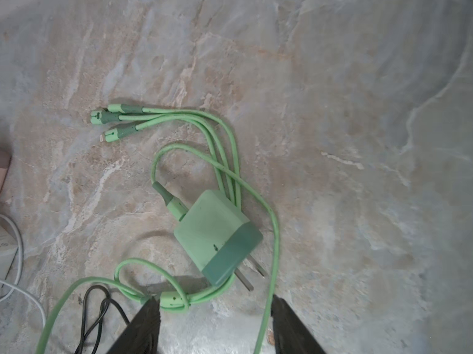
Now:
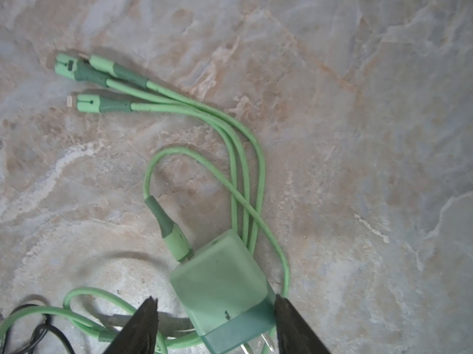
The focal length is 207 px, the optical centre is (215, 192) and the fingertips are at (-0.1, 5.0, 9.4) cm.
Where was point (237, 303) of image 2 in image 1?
[220, 236]
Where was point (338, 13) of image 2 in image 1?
[260, 11]
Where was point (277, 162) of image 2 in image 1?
[243, 132]
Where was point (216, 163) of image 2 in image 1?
[198, 147]
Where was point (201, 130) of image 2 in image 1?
[183, 128]
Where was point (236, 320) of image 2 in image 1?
[223, 249]
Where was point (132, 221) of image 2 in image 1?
[150, 207]
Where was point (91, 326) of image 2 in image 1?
[135, 294]
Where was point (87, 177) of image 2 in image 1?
[118, 184]
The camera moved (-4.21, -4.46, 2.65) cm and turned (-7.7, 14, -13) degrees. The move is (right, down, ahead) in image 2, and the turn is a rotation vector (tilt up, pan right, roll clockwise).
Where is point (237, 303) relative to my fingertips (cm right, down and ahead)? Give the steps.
Same point in image 1: (220, 236)
Lens distortion: small
Without the rotation = (220, 236) rotated by (7.7, -14, 13) degrees = (162, 203)
Shift in y = 203 - 303 = -100 px
Pixels from centre = 203 - 192 = 11 px
Depth = (focal length * move down - pixels from centre * move ahead) / shift = (207 * (-4.46) - 11 * 2.65) / (-100) = (-923.22 - 29.15) / (-100) = -952.37 / (-100) = 9.5 cm
Right of the camera ≈ 1.0 cm
Down from the camera ≈ 4.8 cm
From the fingertips = (right, down, depth) - fingertips = (1.0, 4.8, 9.5) - (-0.1, 5.0, 9.4) = (1.1, -0.2, 0.1) cm
Between the fingers? yes
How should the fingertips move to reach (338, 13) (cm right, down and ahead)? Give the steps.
Same point in image 1: (260, 11)
Lens distortion: small
Without the rotation = (260, 11) rotated by (7.7, -14, 13) degrees = (257, -22)
Shift in x = 257 - 338 = -81 px
Pixels from centre = 257 - 215 = 42 px
Depth = (focal length * move right - pixels from centre * move ahead) / shift = (207 * (-4.21) - 42 * 2.65) / (-81) = (-871.47 - 111.3) / (-81) = -982.77 / (-81) = 12.1 cm
Right of the camera ≈ 7.2 cm
Down from the camera ≈ -9.8 cm
From the fingertips = (right, down, depth) - fingertips = (7.2, -9.8, 12.1) - (-0.1, 5.0, 9.4) = (7.3, -14.8, 2.7) cm
Between the fingers? no
